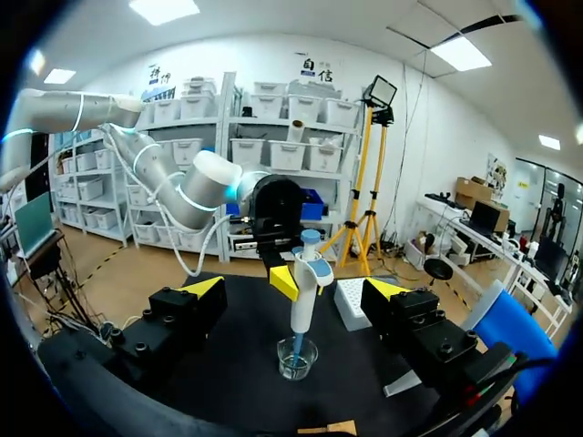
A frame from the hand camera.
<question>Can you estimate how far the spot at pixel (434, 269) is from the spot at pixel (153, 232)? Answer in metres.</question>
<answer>Around 2.76 m.</answer>
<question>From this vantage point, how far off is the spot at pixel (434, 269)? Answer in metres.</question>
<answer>Around 1.30 m.</answer>
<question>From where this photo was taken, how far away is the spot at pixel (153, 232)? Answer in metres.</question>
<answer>Around 1.63 m.</answer>
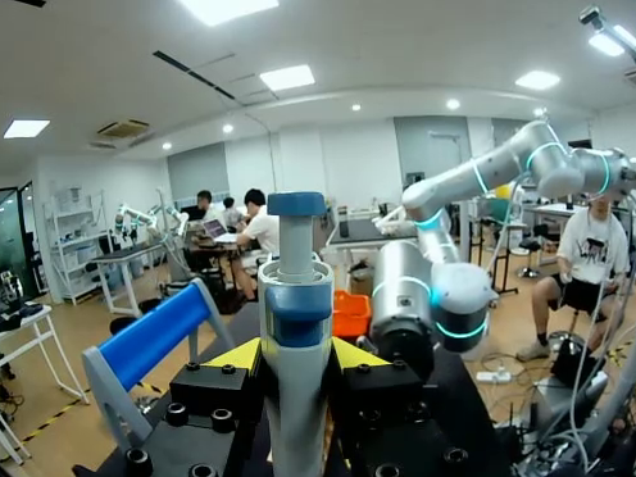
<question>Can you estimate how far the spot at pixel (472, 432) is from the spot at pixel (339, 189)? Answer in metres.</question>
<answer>Around 5.30 m.</answer>
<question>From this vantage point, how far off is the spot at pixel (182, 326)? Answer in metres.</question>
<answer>Around 0.40 m.</answer>
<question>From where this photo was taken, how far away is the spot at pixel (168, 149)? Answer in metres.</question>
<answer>Around 4.92 m.</answer>
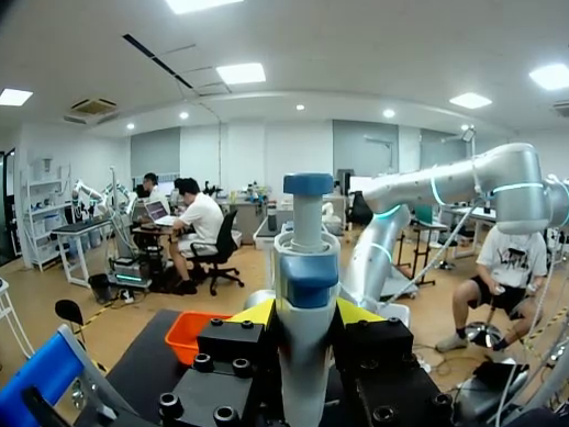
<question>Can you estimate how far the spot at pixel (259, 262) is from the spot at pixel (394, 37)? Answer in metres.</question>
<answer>Around 3.23 m.</answer>
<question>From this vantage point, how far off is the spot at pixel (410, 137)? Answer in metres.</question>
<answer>Around 5.13 m.</answer>
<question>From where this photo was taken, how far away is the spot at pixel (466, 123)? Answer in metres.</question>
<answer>Around 3.78 m.</answer>
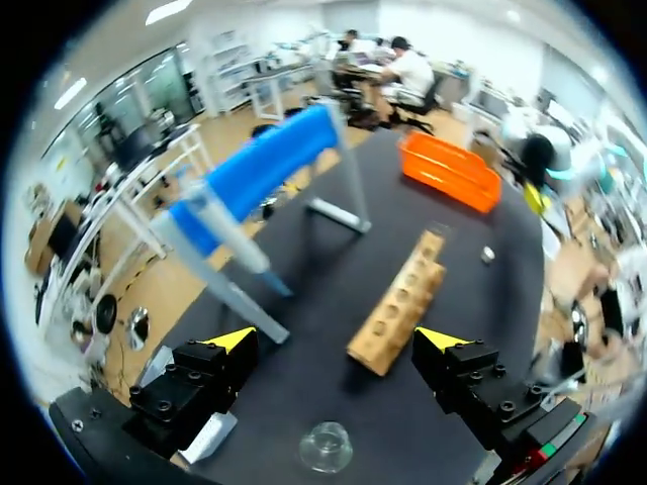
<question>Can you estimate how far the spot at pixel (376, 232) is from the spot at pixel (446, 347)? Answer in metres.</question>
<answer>Around 0.40 m.</answer>
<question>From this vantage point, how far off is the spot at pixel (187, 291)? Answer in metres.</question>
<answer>Around 1.26 m.</answer>
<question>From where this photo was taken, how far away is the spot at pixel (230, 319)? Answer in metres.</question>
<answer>Around 0.37 m.</answer>
